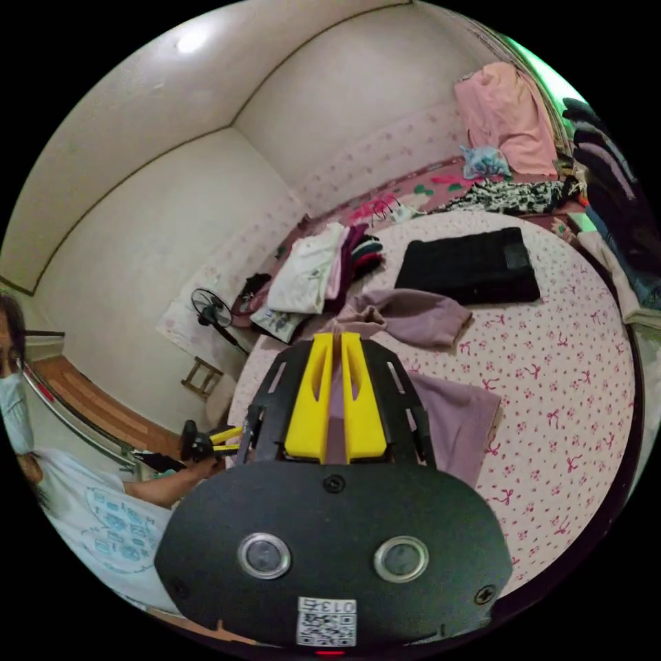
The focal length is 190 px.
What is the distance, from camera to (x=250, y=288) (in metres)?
1.944

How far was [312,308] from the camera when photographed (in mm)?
591

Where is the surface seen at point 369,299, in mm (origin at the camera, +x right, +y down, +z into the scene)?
(97, -91, 487)

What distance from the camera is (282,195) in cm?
233.1

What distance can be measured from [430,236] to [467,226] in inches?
5.68

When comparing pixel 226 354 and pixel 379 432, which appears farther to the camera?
pixel 226 354

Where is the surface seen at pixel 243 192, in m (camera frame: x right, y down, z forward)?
(-1.127, -1.816, 1.913)

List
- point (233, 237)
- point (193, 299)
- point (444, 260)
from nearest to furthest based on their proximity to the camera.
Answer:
point (444, 260)
point (193, 299)
point (233, 237)

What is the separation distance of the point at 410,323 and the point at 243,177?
282.5 centimetres

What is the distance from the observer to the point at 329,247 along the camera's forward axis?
0.612 metres

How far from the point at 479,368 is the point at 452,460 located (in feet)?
0.567

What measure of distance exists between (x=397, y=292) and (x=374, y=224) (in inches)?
36.10

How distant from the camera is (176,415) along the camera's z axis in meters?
1.472

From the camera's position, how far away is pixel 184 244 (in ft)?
4.972

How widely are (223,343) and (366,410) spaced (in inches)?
85.06

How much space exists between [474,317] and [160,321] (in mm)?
2206

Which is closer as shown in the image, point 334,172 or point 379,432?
point 379,432

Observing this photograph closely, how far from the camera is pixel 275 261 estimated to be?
2.313 meters

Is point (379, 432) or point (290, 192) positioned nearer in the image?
point (379, 432)

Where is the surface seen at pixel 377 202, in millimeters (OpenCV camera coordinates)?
(427, -1229, 1521)

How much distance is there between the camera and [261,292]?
178.9 cm

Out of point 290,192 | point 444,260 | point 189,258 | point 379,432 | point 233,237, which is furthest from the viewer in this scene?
point 290,192

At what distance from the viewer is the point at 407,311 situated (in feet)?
1.479
